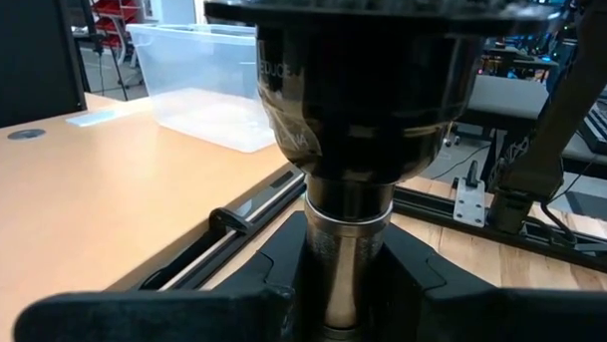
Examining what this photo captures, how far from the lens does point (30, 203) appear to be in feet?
1.404

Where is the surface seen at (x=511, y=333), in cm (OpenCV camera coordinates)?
(2.7, 2.1, 4.0)

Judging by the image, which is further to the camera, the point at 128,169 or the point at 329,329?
the point at 128,169

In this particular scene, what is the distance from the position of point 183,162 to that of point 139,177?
0.077 m

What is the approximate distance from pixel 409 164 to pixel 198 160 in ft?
1.742

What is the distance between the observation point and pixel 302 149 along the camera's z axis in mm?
69

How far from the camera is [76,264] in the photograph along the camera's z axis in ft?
1.101

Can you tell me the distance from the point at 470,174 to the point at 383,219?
0.555 m

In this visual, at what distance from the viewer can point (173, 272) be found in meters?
0.366

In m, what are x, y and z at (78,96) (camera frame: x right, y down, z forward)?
(-0.534, -0.177, 0.771)

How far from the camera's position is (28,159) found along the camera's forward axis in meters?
0.535

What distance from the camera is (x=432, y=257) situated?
73 millimetres

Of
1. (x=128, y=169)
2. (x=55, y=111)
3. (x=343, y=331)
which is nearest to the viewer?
(x=343, y=331)

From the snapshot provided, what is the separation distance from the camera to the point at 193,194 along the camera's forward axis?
46.4 cm

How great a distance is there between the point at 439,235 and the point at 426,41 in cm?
47.2

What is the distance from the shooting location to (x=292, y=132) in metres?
0.069

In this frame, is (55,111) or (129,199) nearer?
(129,199)

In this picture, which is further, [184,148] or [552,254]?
[184,148]

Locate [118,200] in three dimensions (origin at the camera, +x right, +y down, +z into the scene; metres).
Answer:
(-0.250, 0.040, 0.437)

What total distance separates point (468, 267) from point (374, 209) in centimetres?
41.5

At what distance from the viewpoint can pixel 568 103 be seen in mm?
356

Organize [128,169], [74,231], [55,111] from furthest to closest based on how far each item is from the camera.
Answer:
[55,111] → [128,169] → [74,231]

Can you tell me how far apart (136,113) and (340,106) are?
797 millimetres
